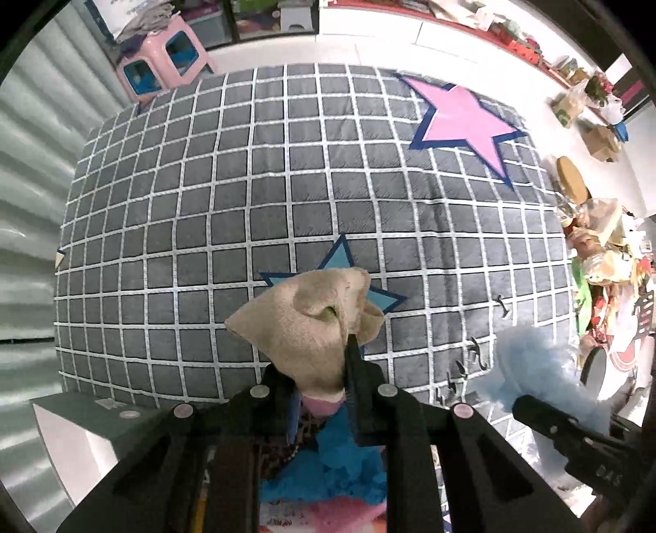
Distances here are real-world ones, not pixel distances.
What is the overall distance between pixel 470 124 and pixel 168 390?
19.99 inches

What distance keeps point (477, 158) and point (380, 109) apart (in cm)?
14.3

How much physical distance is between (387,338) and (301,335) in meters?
0.149

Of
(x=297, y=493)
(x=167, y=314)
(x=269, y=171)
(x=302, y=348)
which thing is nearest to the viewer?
(x=302, y=348)

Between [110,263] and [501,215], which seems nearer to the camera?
[110,263]

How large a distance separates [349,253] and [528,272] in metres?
0.236

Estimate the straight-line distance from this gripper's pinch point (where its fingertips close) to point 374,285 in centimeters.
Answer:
11.5

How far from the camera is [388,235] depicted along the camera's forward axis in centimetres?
23.7

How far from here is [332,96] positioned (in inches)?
10.05

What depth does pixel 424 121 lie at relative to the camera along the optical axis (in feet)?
0.848

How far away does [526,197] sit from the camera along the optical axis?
0.824ft

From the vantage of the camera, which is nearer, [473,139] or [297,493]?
[297,493]

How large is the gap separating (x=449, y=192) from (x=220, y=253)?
0.255 m

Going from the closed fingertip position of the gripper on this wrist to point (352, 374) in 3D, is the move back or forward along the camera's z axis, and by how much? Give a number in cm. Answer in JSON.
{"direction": "back", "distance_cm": 4.0}

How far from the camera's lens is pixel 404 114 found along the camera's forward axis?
10.16 inches

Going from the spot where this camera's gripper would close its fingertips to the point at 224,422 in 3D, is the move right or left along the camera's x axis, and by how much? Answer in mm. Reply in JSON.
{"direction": "left", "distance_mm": 28}

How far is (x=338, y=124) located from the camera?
0.828ft

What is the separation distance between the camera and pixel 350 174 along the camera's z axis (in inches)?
9.65

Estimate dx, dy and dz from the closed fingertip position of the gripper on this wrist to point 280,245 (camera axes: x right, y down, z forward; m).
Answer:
(-0.039, -0.067, 0.102)

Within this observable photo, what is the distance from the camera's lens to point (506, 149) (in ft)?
0.864

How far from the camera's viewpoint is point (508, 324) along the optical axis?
23.1 centimetres

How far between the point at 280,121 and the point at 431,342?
0.294 m

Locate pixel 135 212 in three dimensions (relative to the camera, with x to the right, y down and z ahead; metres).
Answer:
(-0.219, -0.079, 0.230)

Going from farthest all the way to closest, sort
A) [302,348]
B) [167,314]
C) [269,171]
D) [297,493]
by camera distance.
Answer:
[269,171], [167,314], [297,493], [302,348]

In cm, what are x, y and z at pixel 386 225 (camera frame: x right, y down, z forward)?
(6.4, -5.4, 23.9)

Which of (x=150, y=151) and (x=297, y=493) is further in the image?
(x=150, y=151)

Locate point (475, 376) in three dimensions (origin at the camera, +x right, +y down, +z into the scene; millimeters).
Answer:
(166, 105, 222)
